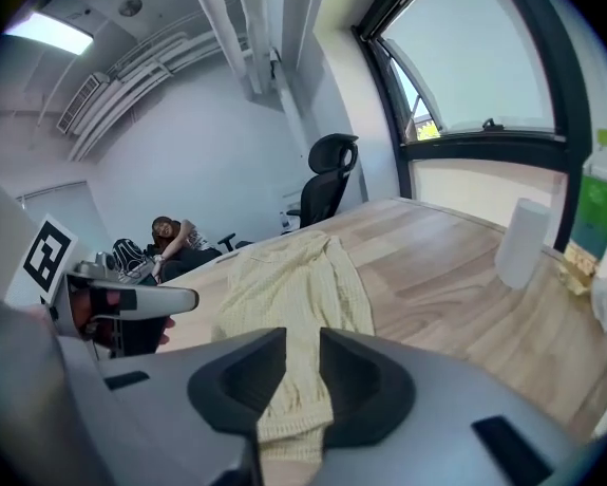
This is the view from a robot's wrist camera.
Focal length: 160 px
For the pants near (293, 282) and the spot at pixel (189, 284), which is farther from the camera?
the spot at pixel (189, 284)

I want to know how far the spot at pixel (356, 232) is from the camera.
~394mm

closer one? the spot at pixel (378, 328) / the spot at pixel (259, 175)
the spot at pixel (378, 328)

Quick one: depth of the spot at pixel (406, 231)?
~317mm

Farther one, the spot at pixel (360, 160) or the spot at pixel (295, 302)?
the spot at pixel (360, 160)

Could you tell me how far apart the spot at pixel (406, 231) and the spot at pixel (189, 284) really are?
~639mm

